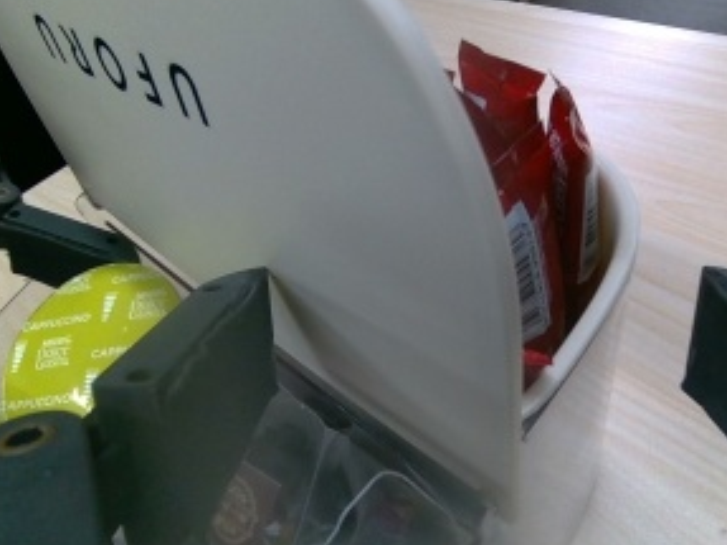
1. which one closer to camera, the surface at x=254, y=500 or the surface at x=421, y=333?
surface at x=421, y=333
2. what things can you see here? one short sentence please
there's a white container with a lid, some red packets, a green cappuccino-labelled item, some clear packaging and a light wood surface.
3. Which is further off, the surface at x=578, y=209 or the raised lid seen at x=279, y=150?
surface at x=578, y=209
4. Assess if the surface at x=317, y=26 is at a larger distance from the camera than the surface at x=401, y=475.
no
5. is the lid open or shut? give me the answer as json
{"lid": "open"}
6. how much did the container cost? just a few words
can't tell from the photo
